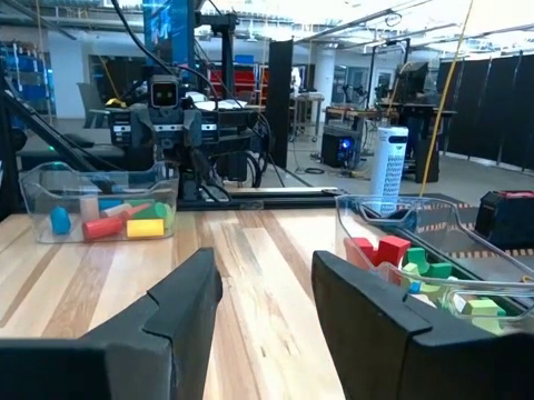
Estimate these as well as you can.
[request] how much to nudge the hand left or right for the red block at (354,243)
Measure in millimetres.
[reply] Estimate: 153 millimetres to the right.
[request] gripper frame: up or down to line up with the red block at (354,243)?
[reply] Move the gripper down.
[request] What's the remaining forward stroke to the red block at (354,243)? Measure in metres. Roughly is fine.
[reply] Close to 0.34 metres.
